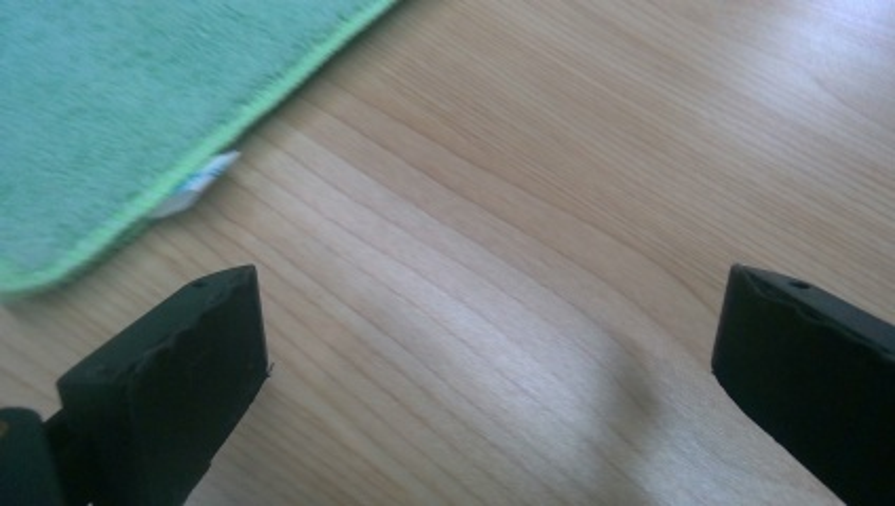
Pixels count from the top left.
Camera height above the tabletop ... 11.6 centimeters.
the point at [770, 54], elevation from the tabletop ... 0.0 centimeters.
